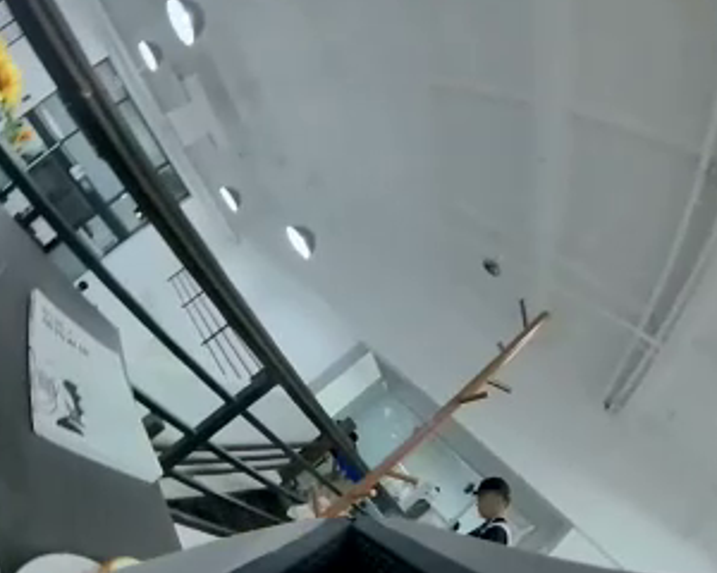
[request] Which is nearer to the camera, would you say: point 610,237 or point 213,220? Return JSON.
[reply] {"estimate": "point 610,237"}
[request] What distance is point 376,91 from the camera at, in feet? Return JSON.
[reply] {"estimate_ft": 12.0}
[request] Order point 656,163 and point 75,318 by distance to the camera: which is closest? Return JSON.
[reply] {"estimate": "point 75,318"}
